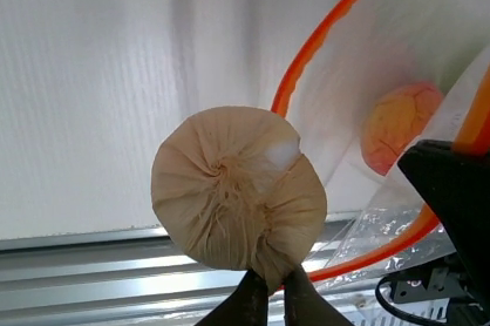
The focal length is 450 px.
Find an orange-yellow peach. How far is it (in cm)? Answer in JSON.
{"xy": [400, 116], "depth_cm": 30.4}
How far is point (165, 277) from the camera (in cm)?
37.4
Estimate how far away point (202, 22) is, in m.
0.277
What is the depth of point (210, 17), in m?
0.276
